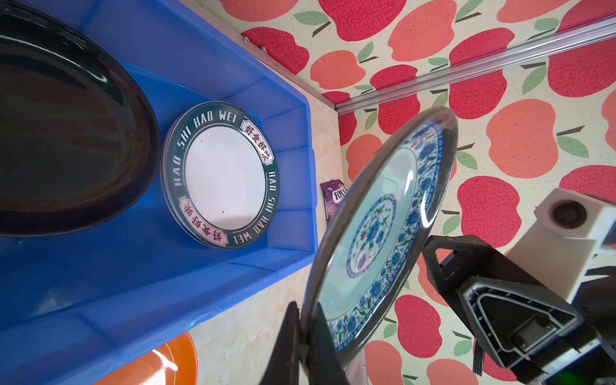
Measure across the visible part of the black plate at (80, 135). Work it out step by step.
True size ≈ 14.4 cm
Edges: (80, 33), (80, 229)
Size in the image = 229 - 33 = 196 px
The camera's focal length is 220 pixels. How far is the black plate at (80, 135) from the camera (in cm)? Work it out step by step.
Depth = focal length * true size / size in the image = 220 * 14.4 / 196 = 16.2 cm
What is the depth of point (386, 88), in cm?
69.5
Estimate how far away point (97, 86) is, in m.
0.18
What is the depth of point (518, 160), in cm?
56.0
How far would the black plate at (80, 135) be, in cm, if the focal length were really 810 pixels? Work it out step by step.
Depth = focal length * true size / size in the image = 810 * 14.4 / 196 = 59.5 cm
